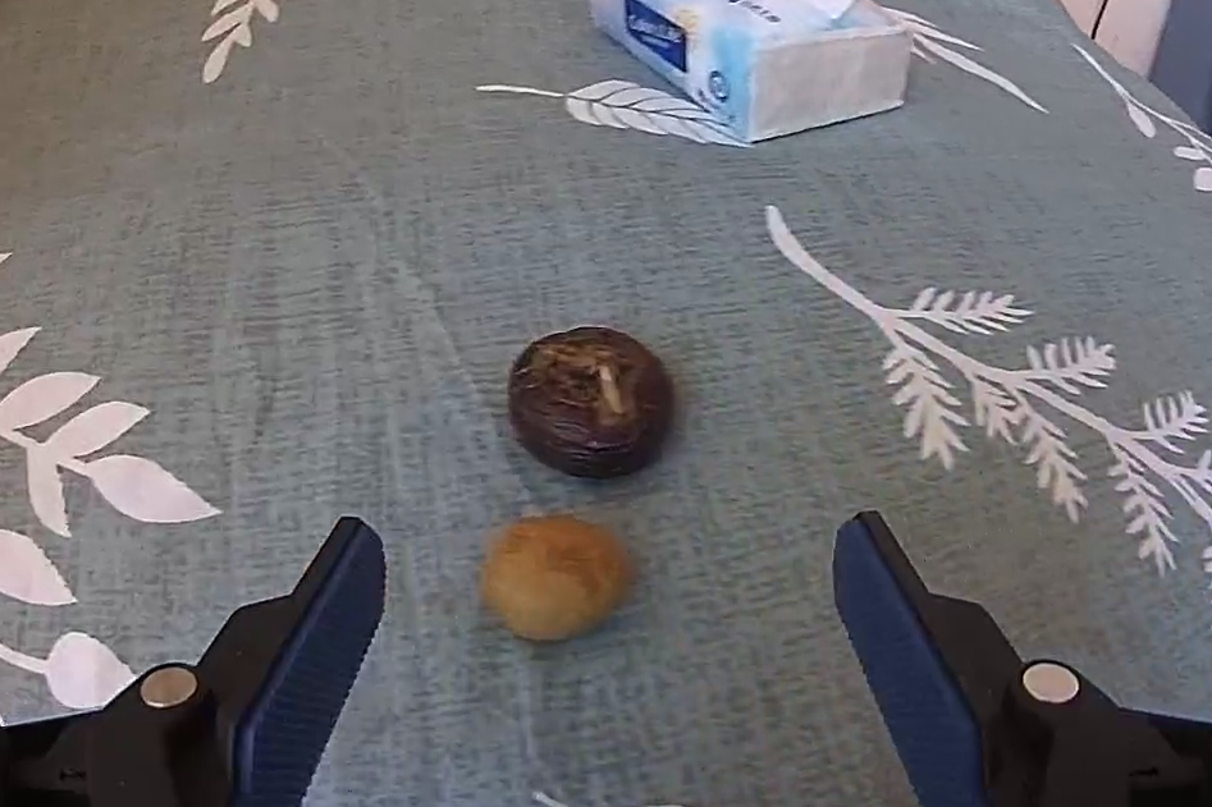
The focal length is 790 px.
[request] Considering only the small tan fruit at (x=556, y=576) and the tissue pack, is the small tan fruit at (x=556, y=576) in the background or the foreground?
[reply] The foreground.
[request] Viewed upside down, would the small tan fruit at (x=556, y=576) look lower in the photo than the dark round fruit at (x=591, y=397)?
[reply] No.
[request] Which of the small tan fruit at (x=556, y=576) or the tissue pack would leave more free room in a box after being packed?
[reply] The small tan fruit.
[request] Two boxes are each made to snugly fit one item, the tissue pack or the small tan fruit at (x=556, y=576). Which box is made for the small tan fruit at (x=556, y=576), the smaller box or the bigger box?
[reply] The smaller box.
